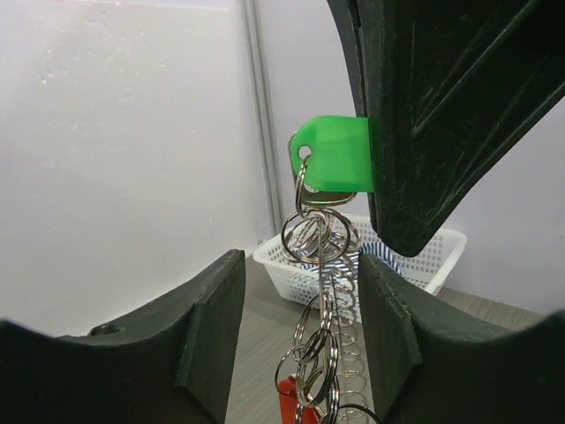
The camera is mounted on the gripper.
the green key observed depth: 10.7 cm
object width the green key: 2.3 cm
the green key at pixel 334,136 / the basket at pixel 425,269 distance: 72.4 cm
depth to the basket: 77.9 cm
